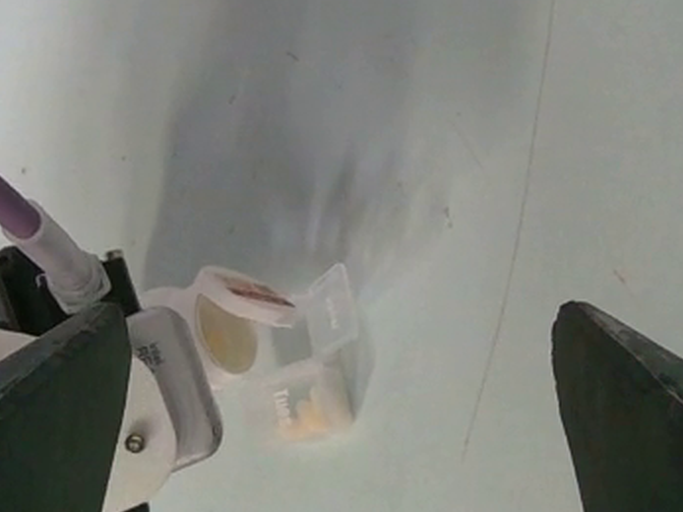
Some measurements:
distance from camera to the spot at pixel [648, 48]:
12 in.
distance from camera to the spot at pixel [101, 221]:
17 in.
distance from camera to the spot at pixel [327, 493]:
14 in.
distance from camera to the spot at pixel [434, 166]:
13 in.
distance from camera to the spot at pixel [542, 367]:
12 in.
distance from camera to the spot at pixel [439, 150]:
13 in.
